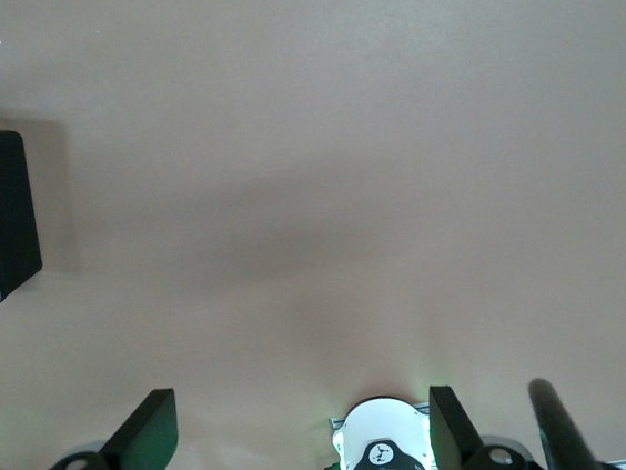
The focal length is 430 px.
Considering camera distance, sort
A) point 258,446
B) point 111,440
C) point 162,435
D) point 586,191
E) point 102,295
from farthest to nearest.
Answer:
point 258,446
point 102,295
point 586,191
point 162,435
point 111,440

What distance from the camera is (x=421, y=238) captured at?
638 mm

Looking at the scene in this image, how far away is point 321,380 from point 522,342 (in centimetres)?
34.0

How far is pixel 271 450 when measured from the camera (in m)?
0.801

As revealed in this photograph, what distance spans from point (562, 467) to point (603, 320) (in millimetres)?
675

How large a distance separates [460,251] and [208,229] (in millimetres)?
384

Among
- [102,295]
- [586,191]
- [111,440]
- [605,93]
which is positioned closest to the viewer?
[111,440]

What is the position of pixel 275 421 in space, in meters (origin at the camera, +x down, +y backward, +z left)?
(0.338, -0.777, 0.067)

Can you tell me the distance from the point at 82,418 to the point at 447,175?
2.570 ft

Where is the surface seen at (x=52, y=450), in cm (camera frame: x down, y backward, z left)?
(41.9, -84.7, 50.5)

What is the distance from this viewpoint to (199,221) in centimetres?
66.1

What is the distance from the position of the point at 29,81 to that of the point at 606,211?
84.1 cm

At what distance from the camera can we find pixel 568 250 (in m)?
0.624

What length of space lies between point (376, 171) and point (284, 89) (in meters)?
0.170

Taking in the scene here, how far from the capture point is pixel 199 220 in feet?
2.170

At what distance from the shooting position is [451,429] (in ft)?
0.387

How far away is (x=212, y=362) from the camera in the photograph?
746mm

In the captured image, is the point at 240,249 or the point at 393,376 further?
the point at 393,376

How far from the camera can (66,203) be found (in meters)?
0.671

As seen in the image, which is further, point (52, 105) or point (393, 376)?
point (393, 376)

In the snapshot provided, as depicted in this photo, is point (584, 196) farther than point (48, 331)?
No

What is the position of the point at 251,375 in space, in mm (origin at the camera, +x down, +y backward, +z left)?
(242, -747, 106)

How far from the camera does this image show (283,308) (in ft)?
2.290
